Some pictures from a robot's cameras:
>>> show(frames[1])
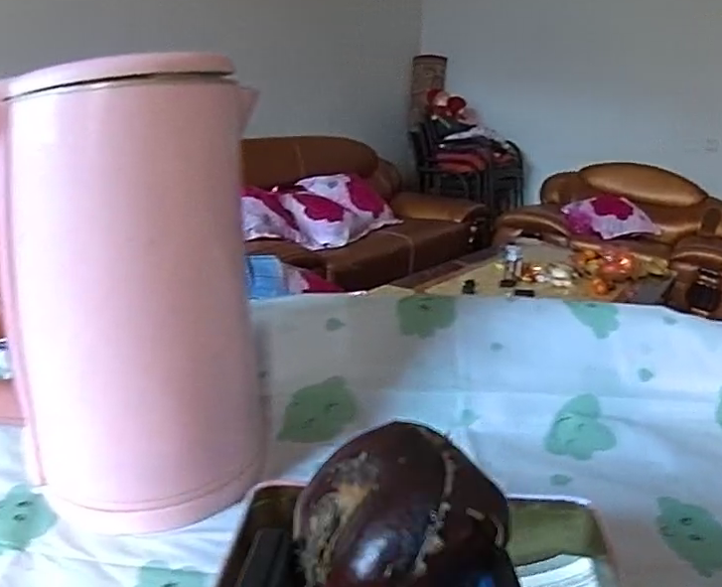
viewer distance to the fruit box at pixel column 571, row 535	9.3 in
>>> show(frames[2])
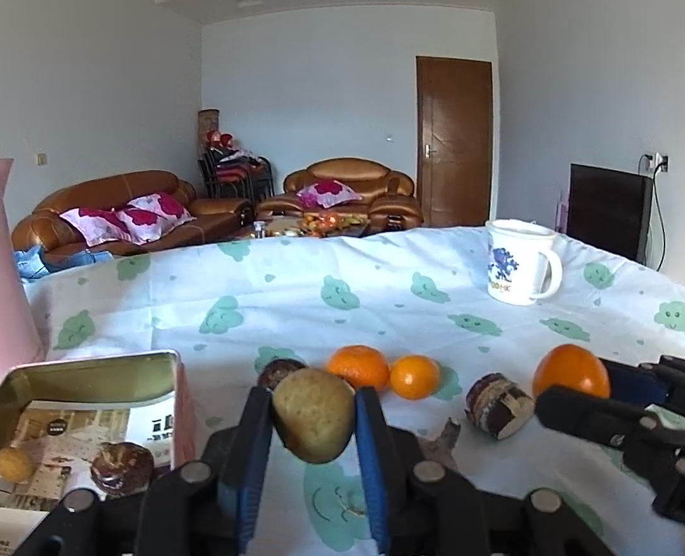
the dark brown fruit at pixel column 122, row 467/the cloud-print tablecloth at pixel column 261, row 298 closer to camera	The dark brown fruit
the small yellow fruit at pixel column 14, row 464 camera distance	6.2 in
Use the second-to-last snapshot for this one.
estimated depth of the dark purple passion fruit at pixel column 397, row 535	3.6 in
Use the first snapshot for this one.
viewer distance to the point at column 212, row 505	11.6 in
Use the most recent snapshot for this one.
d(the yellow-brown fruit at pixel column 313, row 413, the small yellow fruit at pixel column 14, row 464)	8.6 in
